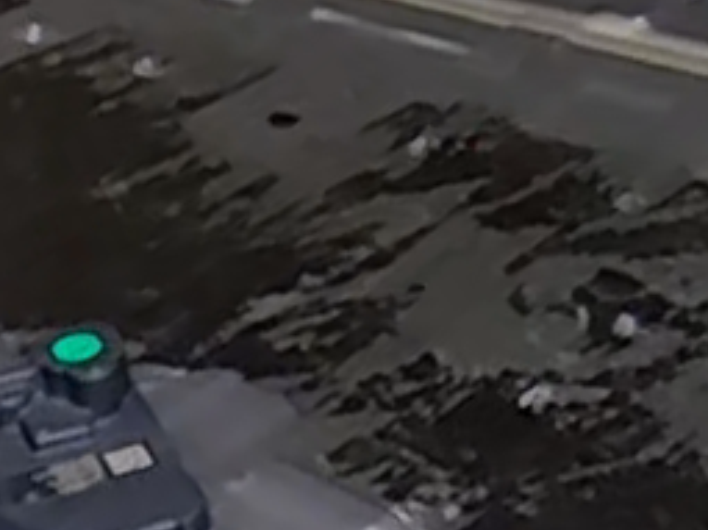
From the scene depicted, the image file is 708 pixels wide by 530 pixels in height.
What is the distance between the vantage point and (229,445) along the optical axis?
2.005 feet

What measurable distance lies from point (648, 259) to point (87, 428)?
26.5 centimetres

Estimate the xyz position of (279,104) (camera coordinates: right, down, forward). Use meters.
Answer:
(-0.039, -0.085, 0.914)

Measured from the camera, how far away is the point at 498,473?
601 millimetres

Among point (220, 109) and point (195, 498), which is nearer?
point (195, 498)

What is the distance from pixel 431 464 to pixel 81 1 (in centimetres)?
55.0

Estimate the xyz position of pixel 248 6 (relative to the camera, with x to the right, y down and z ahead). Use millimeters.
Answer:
(-62, -153, 1029)

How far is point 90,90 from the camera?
927 millimetres

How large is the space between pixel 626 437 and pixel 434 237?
166 millimetres

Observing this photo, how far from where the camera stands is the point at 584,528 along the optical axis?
0.57 meters

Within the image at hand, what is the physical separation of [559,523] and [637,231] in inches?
8.68

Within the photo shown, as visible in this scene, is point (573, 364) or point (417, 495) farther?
point (573, 364)

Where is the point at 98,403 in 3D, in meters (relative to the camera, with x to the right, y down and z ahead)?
(-0.088, 0.048, 0.605)

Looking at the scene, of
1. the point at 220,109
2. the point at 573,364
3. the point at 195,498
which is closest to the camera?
the point at 195,498

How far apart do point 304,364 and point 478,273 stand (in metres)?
0.10

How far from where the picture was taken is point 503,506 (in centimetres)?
58.5

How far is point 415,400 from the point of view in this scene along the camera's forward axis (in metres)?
0.64

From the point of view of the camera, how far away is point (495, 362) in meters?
0.65

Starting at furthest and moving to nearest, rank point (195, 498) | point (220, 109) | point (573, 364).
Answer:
1. point (220, 109)
2. point (573, 364)
3. point (195, 498)

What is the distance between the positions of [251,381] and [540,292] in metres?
0.13

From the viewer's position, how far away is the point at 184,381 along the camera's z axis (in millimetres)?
647

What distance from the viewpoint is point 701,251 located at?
73.5 centimetres
